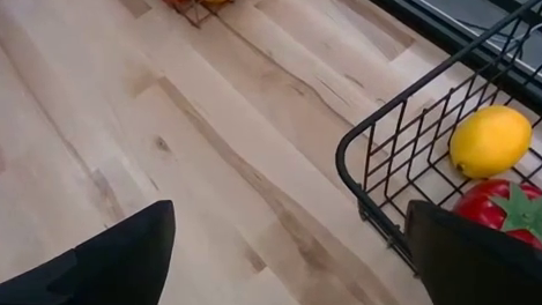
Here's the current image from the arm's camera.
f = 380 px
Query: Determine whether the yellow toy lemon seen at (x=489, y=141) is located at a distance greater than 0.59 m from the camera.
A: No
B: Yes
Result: A: No
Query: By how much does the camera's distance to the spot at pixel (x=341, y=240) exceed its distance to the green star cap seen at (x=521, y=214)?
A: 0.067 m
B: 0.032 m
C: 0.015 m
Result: A: 0.067 m
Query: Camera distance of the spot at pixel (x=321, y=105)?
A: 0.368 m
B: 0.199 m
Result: A: 0.368 m
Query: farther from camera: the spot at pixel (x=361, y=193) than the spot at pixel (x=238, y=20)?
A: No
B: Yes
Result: A: No
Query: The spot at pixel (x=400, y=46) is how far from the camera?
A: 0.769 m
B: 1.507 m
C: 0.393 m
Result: C: 0.393 m
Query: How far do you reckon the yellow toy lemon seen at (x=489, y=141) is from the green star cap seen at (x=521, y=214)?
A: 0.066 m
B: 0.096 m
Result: A: 0.066 m
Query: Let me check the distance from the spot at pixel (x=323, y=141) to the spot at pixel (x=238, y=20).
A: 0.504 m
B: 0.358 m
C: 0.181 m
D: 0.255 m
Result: C: 0.181 m
